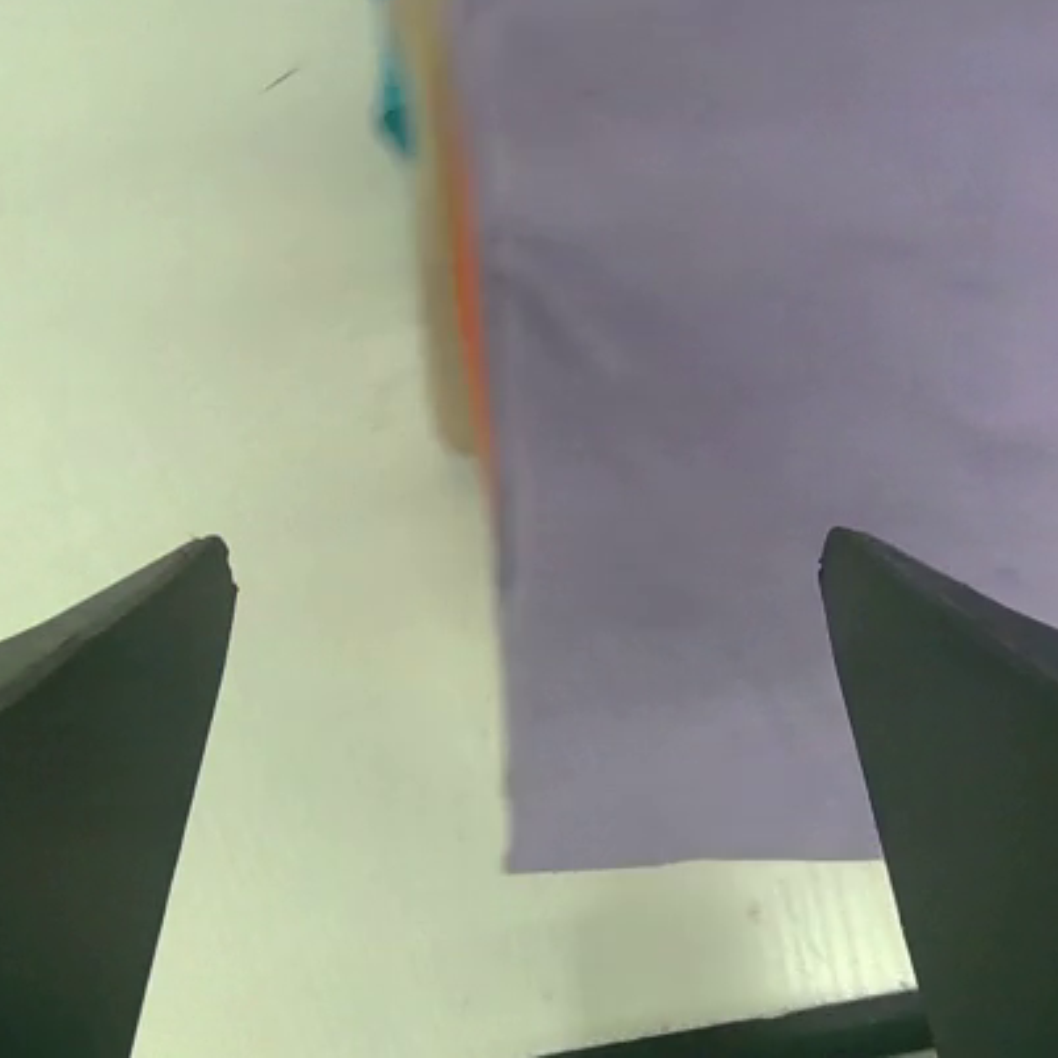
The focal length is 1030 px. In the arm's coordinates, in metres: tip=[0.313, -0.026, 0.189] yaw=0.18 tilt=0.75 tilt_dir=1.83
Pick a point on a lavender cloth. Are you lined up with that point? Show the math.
Lavender cloth: at (956, 243)
Where the gripper would land if lowered vertically: (565, 451)
Error right in the image: about 0.092 m
Error up in the image: about 0.050 m
Image right, in the arm's axes = (cos(yaw), sin(yaw)) = (cos(0.18), sin(0.18)) = (0.984, 0.179)
Image up, in the arm's axes = (-sin(yaw), cos(yaw)) = (-0.179, 0.984)
Move = error right * image right + error up * image up = 0.092 * (0.984, 0.179) + 0.050 * (-0.179, 0.984) = (0.082, 0.066) m
Goal = tip + move = (0.313, -0.026) + (0.082, 0.066) = (0.395, 0.040) m
Distance to move = sqrt(0.082^2 + 0.066^2) = 0.105 m
Lined up (within 0.02 m)? 0.105 >= 0.02, so no
